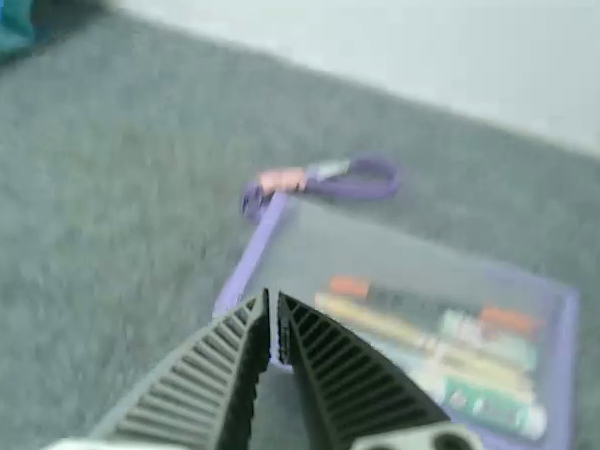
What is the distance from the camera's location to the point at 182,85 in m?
0.42

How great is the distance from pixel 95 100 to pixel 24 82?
0.192ft

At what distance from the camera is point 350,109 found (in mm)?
451

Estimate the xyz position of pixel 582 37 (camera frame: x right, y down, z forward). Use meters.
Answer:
(0.267, -0.177, 0.425)

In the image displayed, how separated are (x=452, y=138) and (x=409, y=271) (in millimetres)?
195

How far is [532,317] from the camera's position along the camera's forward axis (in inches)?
12.13

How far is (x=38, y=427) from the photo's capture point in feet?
0.69

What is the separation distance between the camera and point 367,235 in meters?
0.34

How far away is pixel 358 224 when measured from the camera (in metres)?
0.34

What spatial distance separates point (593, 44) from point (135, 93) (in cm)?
42.7

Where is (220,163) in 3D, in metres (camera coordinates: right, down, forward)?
(-0.063, -0.049, 0.358)

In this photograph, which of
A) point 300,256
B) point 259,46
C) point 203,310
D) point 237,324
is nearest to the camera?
point 237,324

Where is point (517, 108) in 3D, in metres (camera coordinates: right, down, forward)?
(0.232, -0.124, 0.481)

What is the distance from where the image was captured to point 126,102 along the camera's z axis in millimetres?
384

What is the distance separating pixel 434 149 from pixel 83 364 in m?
0.35

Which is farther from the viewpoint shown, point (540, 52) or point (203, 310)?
point (540, 52)

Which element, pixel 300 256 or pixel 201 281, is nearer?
pixel 201 281

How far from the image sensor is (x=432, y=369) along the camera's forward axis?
25.8 cm

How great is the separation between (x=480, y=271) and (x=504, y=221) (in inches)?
2.90

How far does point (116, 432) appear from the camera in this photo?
0.08 m

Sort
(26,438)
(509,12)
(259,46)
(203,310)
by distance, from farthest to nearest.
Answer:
(259,46), (509,12), (203,310), (26,438)

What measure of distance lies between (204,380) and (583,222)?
422 millimetres

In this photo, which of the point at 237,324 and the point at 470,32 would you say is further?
the point at 470,32
